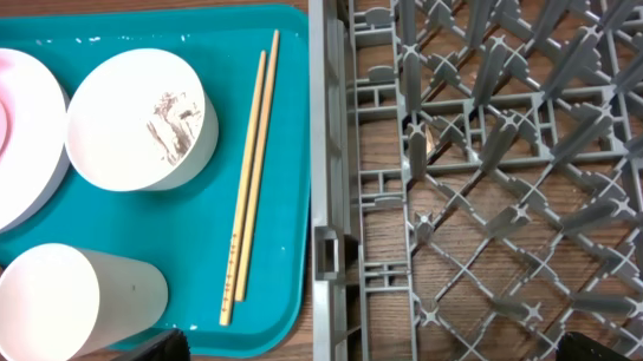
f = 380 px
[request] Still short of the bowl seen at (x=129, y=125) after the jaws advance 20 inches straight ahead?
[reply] no
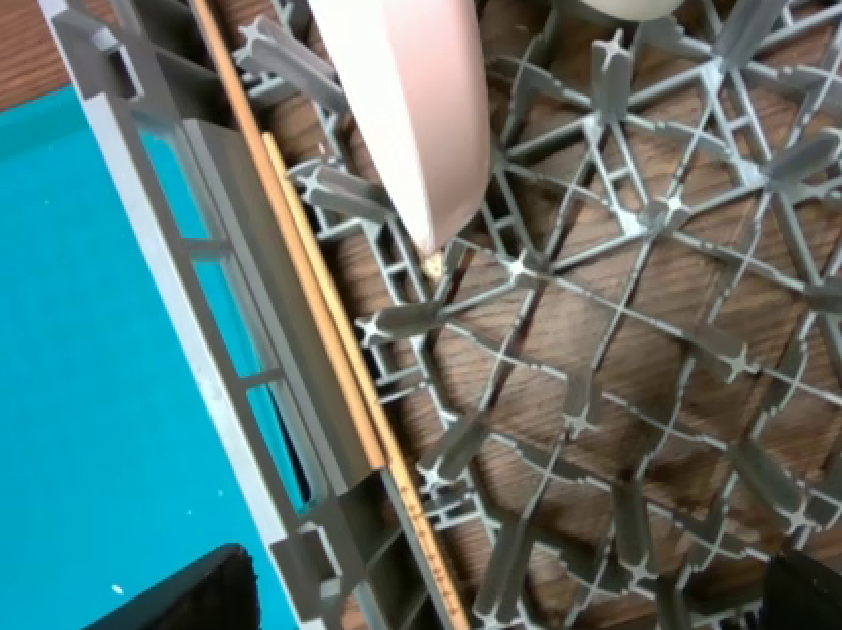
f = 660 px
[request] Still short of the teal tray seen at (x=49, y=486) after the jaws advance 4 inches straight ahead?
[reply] yes
